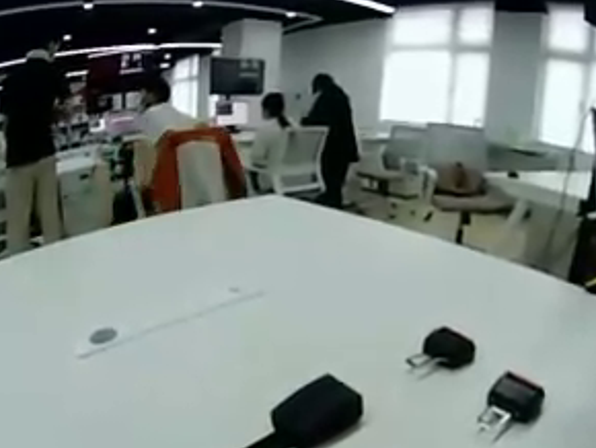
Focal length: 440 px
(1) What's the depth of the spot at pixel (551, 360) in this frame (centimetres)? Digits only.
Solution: 45
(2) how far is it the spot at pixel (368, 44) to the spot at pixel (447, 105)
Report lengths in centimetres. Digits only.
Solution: 162
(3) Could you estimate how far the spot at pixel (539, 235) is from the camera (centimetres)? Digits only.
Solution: 226
